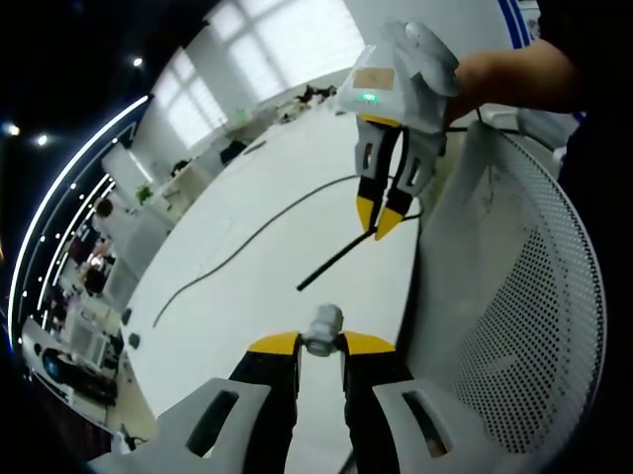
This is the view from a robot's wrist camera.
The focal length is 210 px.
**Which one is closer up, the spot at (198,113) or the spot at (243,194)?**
the spot at (243,194)

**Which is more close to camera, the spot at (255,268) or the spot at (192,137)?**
the spot at (255,268)

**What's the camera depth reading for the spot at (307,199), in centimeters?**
roughly 56.0 centimetres

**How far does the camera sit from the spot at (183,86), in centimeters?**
roughly 219.0 centimetres

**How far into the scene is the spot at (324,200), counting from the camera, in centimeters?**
roughly 52.3 centimetres

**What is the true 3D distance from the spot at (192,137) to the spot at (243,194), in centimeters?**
roughly 354.3 centimetres

